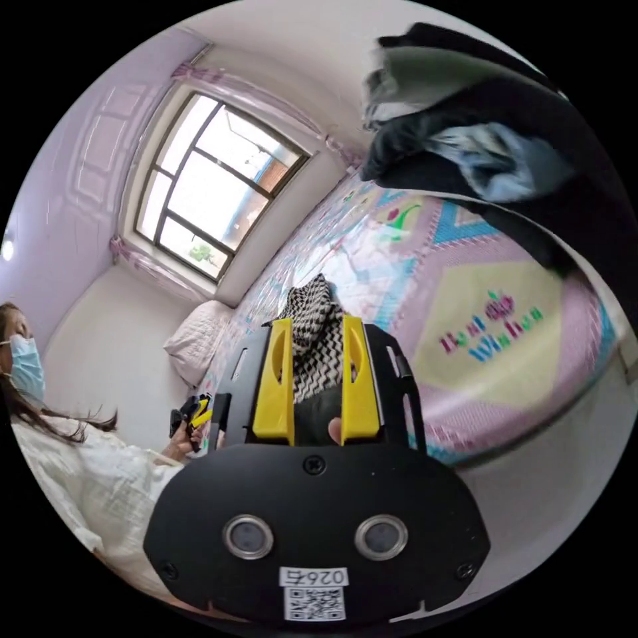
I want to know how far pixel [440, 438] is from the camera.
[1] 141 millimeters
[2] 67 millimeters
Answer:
[1] 141 millimeters
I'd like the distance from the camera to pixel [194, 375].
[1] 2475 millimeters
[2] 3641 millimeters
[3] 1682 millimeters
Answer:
[3] 1682 millimeters
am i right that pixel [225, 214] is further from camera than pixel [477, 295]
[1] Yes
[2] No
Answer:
[1] Yes
